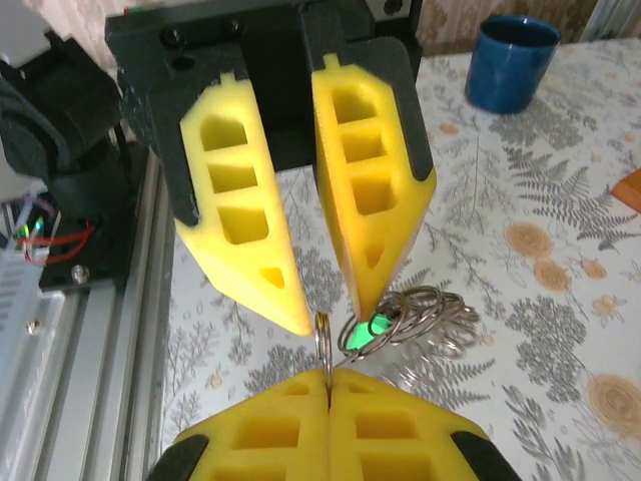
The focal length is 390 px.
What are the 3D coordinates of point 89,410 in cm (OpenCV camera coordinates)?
(-16.1, 11.7, 26.6)

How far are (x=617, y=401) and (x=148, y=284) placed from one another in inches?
14.44

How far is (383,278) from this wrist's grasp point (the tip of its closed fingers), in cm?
3.0

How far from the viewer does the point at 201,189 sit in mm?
93

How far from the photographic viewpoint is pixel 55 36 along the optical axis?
0.280 meters

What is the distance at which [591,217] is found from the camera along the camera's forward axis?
1.224ft

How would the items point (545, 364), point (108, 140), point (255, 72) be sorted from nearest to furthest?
point (255, 72), point (545, 364), point (108, 140)

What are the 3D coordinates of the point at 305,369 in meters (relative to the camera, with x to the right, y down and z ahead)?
(-0.013, 0.094, 0.284)

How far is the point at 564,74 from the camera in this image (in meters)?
0.549

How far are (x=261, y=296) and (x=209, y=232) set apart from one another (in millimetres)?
19

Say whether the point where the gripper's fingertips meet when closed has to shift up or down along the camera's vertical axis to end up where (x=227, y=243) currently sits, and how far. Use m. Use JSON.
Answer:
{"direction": "up", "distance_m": 0.035}

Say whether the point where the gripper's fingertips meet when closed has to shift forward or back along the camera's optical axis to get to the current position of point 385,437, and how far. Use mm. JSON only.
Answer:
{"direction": "back", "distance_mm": 21}

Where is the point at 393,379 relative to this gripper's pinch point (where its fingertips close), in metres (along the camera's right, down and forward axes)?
(0.048, 0.063, 0.184)

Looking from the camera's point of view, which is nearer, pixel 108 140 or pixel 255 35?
pixel 255 35

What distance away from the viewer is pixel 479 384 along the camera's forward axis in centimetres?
27.4

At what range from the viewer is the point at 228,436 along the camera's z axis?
63 millimetres

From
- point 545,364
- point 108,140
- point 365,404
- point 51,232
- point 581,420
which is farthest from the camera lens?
point 51,232

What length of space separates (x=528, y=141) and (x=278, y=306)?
0.455 meters

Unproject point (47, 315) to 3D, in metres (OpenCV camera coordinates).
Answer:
(-0.223, 0.061, 0.313)

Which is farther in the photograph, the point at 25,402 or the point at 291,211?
the point at 291,211

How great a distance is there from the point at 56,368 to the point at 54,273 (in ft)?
0.279

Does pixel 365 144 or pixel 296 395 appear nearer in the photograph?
pixel 296 395

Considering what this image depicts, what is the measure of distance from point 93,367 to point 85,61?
0.230 metres

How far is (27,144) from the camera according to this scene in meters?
0.276

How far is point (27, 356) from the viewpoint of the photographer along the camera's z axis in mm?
291

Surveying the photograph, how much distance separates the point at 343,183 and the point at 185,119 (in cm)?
4.2

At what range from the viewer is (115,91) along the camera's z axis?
31.4 cm
